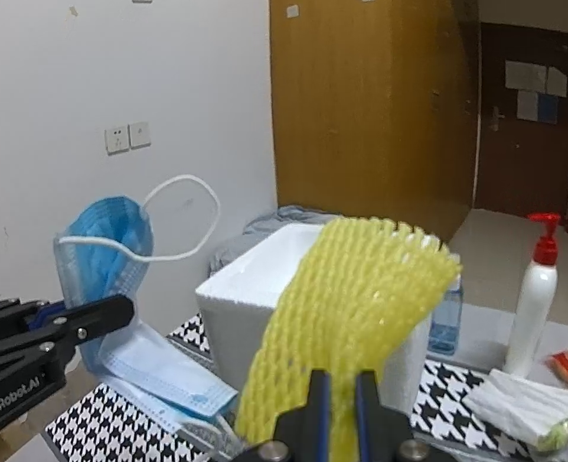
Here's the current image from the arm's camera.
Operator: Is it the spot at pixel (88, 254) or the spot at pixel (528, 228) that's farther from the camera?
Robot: Between the spot at pixel (88, 254) and the spot at pixel (528, 228), the greater distance from the camera belongs to the spot at pixel (528, 228).
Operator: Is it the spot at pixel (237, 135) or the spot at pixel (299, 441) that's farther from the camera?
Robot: Between the spot at pixel (237, 135) and the spot at pixel (299, 441), the greater distance from the camera belongs to the spot at pixel (237, 135).
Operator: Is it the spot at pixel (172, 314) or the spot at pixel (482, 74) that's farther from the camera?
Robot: Between the spot at pixel (172, 314) and the spot at pixel (482, 74), the greater distance from the camera belongs to the spot at pixel (482, 74).
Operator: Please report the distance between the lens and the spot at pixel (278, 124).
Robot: From the lens, the spot at pixel (278, 124) is about 1.65 metres away.
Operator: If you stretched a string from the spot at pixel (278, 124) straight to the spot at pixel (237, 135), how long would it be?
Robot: In the real scene, the spot at pixel (278, 124) and the spot at pixel (237, 135) are separated by 0.25 metres, point to point.
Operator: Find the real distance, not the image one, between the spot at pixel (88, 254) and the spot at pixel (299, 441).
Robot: The real-world distance between the spot at pixel (88, 254) and the spot at pixel (299, 441) is approximately 0.14 metres.
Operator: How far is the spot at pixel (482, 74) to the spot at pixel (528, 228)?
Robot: Going straight from the spot at pixel (482, 74) to the spot at pixel (528, 228) covers 1.63 metres.
